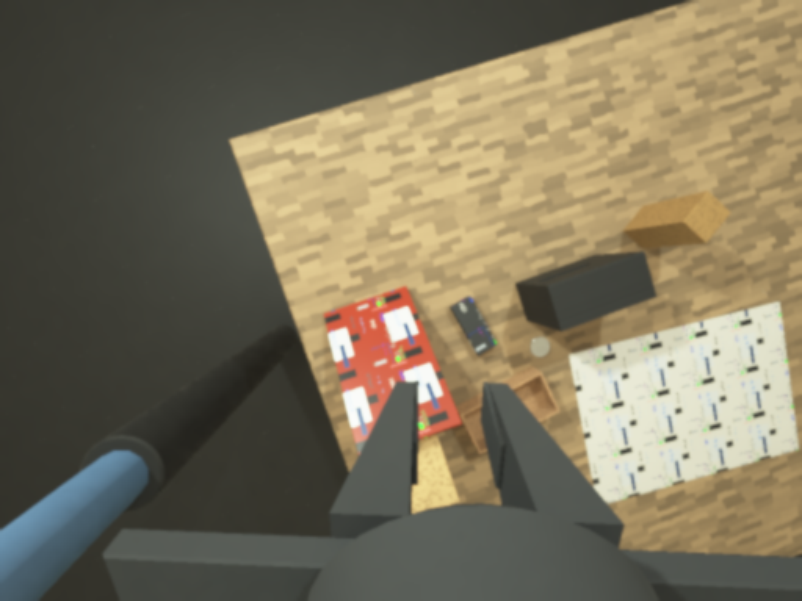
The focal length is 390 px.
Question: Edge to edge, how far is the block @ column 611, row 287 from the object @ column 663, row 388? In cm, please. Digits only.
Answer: 6.0

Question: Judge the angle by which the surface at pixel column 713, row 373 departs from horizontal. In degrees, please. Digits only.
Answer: 0

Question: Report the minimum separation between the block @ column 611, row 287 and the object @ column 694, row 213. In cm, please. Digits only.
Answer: 4.6

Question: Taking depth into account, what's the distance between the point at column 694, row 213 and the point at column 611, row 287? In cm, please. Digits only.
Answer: 11.0

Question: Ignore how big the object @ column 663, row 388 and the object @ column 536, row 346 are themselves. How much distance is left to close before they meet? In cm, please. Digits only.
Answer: 2.8

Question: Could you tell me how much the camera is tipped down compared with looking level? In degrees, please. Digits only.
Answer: 83

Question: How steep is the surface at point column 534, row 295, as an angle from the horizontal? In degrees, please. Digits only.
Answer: 90

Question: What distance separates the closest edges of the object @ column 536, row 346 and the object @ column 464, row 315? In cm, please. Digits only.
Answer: 4.6

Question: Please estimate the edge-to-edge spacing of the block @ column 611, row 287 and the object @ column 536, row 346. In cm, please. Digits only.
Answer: 2.4

